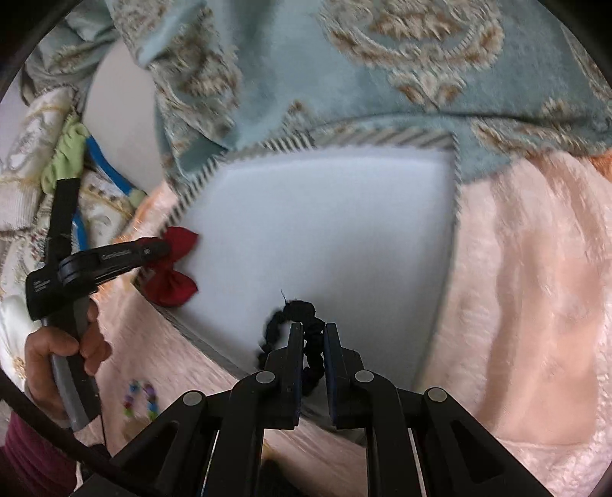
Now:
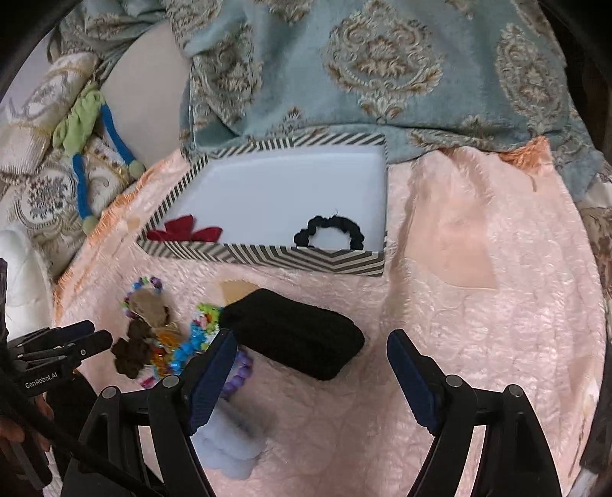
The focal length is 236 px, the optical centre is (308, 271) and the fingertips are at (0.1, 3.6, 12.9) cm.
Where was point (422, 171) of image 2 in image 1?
[518, 209]
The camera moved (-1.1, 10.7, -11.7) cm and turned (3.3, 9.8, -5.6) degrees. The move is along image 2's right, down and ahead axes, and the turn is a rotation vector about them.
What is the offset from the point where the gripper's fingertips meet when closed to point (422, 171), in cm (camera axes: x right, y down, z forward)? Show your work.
In image 1: (518, 209)
Lens distortion: too large to triangulate
Estimated depth: about 26.7 cm
Right of the camera: about 15.2 cm
Down from the camera: about -13.2 cm
Offset = (right, down, depth) - fingertips = (15.2, -13.2, 26.7) - (0.1, 3.6, 12.9) = (15.1, -16.8, 13.8) cm
Is that point where the fingertips would close? no
